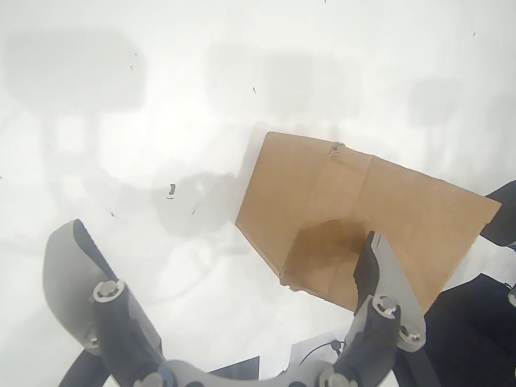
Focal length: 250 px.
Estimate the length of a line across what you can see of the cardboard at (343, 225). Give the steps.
True span ≈ 13.5 cm
Endpoints: (246, 190), (456, 267)
Apparent span = √((456 − 246)² + (267 − 190)²) = 224 px
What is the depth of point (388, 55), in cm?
19.5
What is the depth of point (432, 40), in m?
0.202
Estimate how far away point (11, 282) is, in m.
0.163
